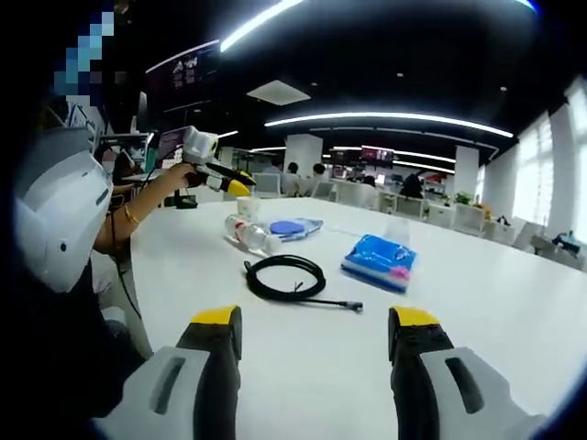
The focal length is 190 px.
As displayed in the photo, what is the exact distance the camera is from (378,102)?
10.464 feet

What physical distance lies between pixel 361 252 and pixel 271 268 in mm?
170

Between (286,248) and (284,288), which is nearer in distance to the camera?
(284,288)

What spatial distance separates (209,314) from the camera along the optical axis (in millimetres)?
87

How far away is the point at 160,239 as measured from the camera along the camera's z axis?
377mm

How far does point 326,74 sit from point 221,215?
310.9 cm

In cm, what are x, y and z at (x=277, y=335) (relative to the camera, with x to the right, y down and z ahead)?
(-3.5, 12.6, 18.8)

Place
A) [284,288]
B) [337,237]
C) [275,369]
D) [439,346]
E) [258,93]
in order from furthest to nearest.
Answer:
1. [258,93]
2. [337,237]
3. [284,288]
4. [275,369]
5. [439,346]

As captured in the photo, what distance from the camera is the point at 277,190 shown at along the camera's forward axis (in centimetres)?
293.7

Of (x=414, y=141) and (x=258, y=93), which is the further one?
(x=414, y=141)

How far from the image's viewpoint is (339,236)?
0.59m

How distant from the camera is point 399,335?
0.07 meters

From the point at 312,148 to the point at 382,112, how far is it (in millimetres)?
1984

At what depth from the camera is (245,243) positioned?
1.311 ft

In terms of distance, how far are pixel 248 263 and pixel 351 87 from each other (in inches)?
143.72

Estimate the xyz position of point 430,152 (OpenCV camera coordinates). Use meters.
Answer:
(3.333, -1.915, 4.336)

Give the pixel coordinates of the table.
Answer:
[515, 293]

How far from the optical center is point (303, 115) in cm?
422.2
